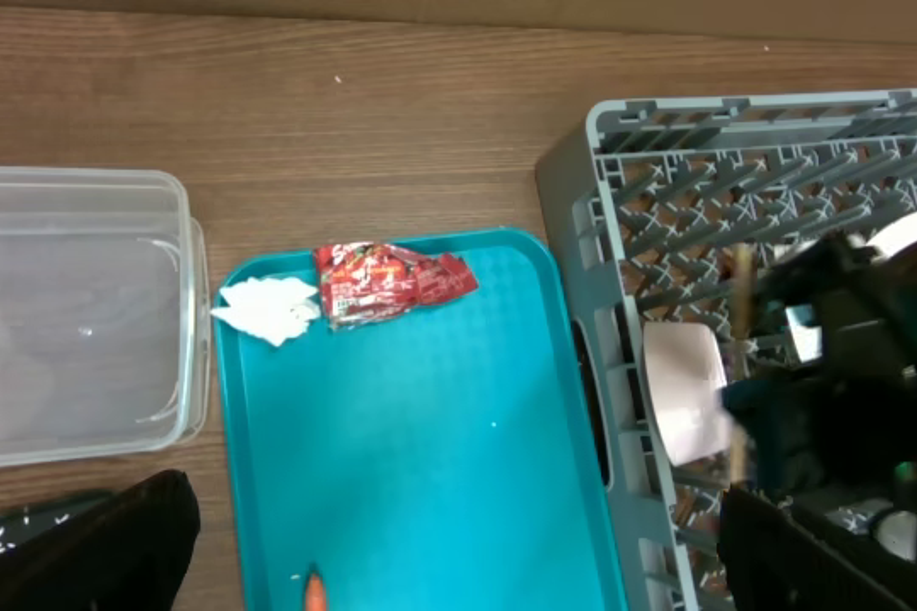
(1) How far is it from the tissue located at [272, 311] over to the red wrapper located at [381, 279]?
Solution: 9.3 cm
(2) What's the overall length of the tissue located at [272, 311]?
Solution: 8.4 cm
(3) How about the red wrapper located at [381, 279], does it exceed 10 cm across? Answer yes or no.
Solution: No
